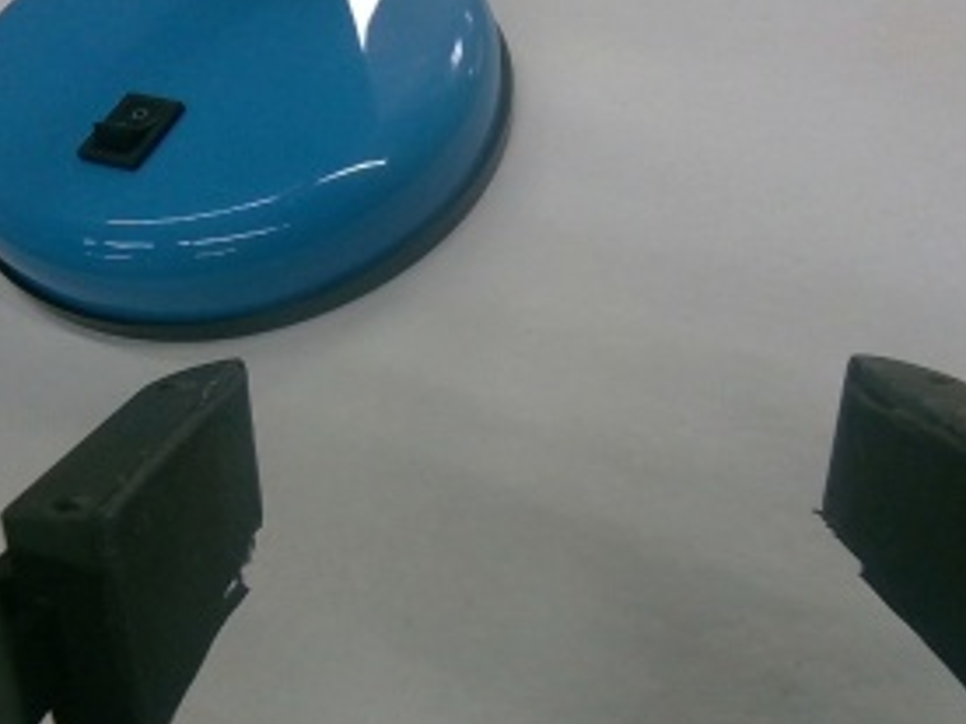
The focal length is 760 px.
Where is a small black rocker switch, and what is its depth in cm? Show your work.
Location: (127, 124)
Opposite edges: (100, 162), (162, 100)
Size in pixels = √((162 − 100)² + (162 − 100)²) = 88 px
True size ≈ 2.0 cm
Distance from the camera = focal length × true size ÷ size in pixels = 760 × 2.0 ÷ 88 = 17.3 cm
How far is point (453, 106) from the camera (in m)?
0.170
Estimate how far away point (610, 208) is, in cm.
18.0
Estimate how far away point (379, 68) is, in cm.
17.4
